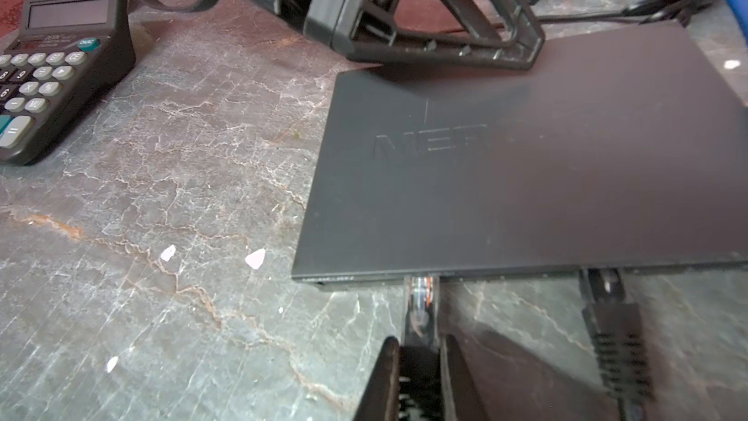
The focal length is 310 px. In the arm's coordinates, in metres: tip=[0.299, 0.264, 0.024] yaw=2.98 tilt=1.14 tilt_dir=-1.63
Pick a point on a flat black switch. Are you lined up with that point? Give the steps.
Flat black switch: pixel (551, 160)
Going straight down, the gripper lands at: (411, 354)
Error right in the image ≈ 0.055 m
Error up in the image ≈ 0.056 m
Image right, in the arm's axes = (cos(yaw), sin(yaw)) = (cos(2.98), sin(2.98)) = (-0.987, 0.161)
Image up, in the arm's axes = (-sin(yaw), cos(yaw)) = (-0.161, -0.987)
Move = error right * image right + error up * image up = 0.055 * (-0.987, 0.161) + 0.056 * (-0.161, -0.987) = (-0.063, -0.046) m
New position = tip + move = (0.299, 0.264) + (-0.063, -0.046) = (0.236, 0.218) m
Distance to move = sqrt((-0.063)^2 + (-0.046)^2) = 0.078 m
Lined up (within 0.02 m)? 0.078 >= 0.02, so no
